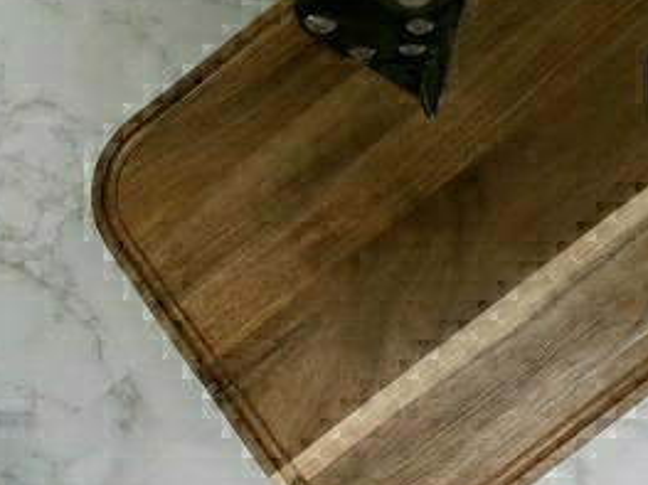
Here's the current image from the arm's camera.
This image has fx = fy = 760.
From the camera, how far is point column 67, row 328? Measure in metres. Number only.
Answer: 0.485
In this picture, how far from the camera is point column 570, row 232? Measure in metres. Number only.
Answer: 0.426
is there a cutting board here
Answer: Yes.
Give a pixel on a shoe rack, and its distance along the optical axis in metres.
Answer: No shoe rack in view.
